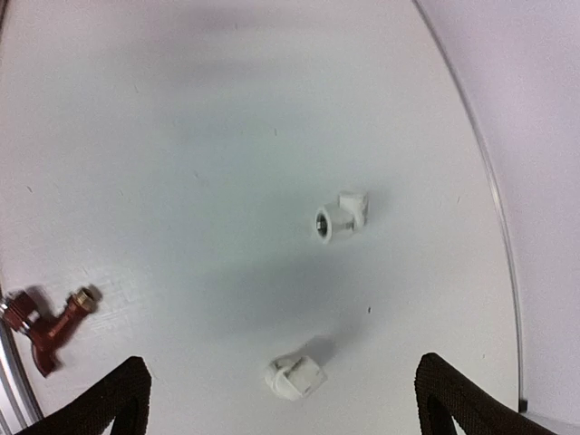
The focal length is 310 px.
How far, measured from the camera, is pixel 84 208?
0.891ft

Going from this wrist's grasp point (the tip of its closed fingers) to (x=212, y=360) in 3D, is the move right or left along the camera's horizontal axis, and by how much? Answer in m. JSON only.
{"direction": "left", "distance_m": 0.074}

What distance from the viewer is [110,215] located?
0.279m

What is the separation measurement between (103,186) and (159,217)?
68mm

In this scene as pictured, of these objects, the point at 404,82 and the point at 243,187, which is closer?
the point at 243,187

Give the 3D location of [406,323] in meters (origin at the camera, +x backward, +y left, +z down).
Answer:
(-0.362, -0.157, 0.133)

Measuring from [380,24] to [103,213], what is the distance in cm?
49.0

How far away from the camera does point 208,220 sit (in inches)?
12.18

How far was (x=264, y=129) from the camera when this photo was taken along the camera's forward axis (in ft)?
1.120

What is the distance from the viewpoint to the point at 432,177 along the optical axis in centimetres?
40.9

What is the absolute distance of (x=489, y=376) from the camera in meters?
0.402

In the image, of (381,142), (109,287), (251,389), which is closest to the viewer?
(109,287)

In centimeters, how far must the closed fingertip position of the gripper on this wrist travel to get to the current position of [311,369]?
19.4

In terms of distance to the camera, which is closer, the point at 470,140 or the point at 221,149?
the point at 221,149

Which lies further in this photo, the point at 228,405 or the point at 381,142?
the point at 381,142

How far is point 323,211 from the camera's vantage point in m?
0.318

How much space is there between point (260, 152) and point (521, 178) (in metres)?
0.452

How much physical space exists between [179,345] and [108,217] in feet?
0.480

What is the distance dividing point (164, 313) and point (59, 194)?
16.4 centimetres

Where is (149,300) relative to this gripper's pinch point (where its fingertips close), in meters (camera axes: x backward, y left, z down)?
(-0.186, 0.132, 0.029)

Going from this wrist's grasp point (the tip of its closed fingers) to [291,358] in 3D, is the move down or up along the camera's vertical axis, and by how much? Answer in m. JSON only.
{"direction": "down", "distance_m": 0.099}

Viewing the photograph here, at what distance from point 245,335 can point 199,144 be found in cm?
20.4

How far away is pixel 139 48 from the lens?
1.016ft

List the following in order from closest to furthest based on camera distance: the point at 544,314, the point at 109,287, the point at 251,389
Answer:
the point at 109,287 < the point at 251,389 < the point at 544,314

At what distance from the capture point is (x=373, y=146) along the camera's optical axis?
1.259 ft

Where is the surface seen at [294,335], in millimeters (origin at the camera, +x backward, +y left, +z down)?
(-318, -13, 125)

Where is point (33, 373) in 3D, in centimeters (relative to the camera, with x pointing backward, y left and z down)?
(-22.6, 26.2, 16.3)
